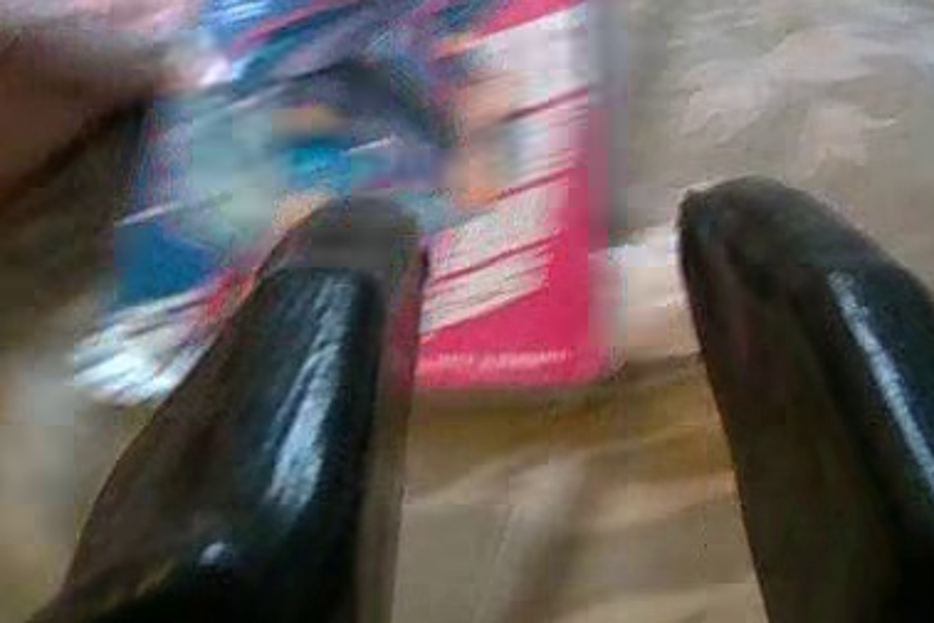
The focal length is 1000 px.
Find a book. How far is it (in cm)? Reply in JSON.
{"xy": [408, 67], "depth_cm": 35.9}
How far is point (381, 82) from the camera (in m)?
0.354
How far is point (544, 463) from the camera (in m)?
0.273
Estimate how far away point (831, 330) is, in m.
0.069
